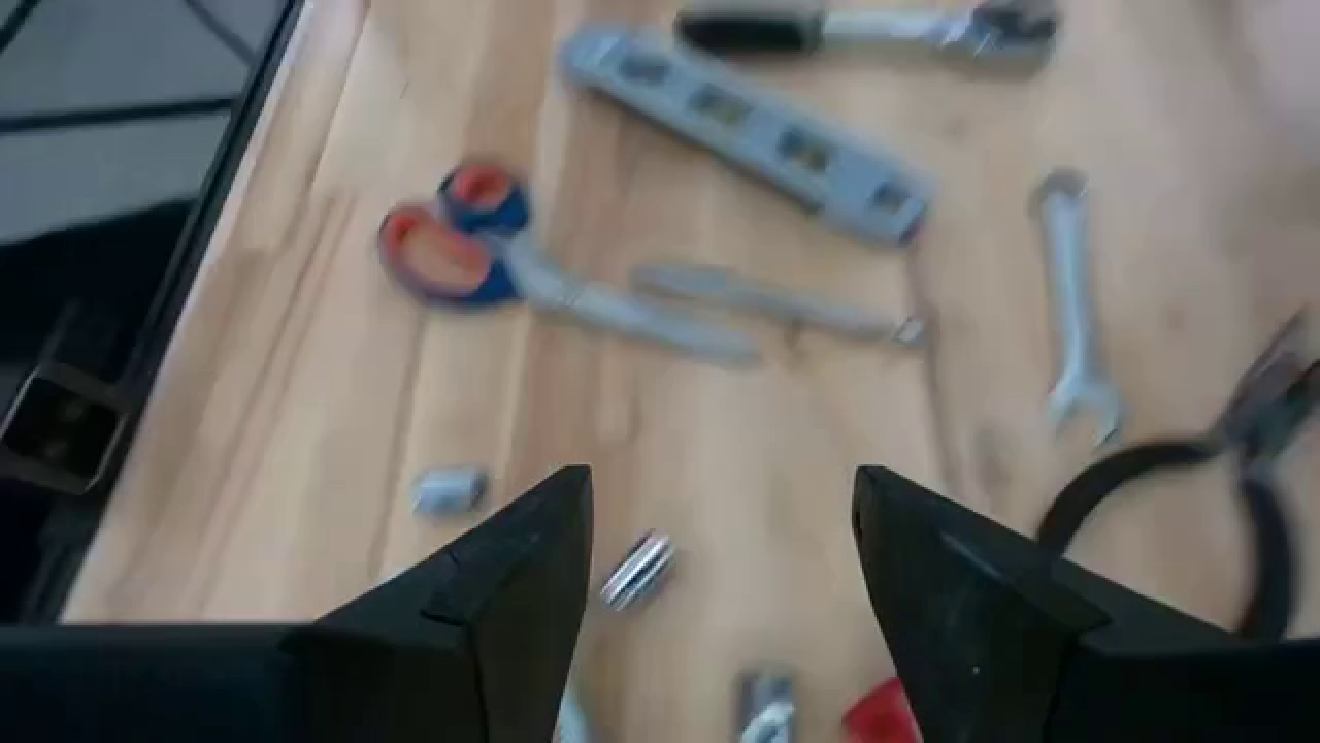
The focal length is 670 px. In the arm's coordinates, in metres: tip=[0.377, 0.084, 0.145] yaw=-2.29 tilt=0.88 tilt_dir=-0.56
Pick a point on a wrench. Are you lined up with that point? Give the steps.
Wrench: pixel (1083, 389)
Where the gripper would land, going straight down: (769, 625)
Offset right in the picture ≈ 0.127 m
Offset up in the picture ≈ 0.084 m
Picture right, in the arm's axes = (cos(yaw), sin(yaw)) = (cos(-2.29), sin(-2.29)) = (-0.659, -0.752)
Picture up, in the arm's axes = (-sin(yaw), cos(yaw)) = (0.752, -0.659)
Move = offset right × picture right + offset up × picture up = 0.127 × (-0.659, -0.752) + 0.084 × (0.752, -0.659) = (-0.021, -0.151) m
Goal = tip + move = (0.377, 0.084) + (-0.021, -0.151) = (0.356, -0.067) m
Length of the move = √((-0.021)² + (-0.151)²) = 0.152 m
Lined up (within 0.02 m)? 0.152 ≥ 0.02, so no
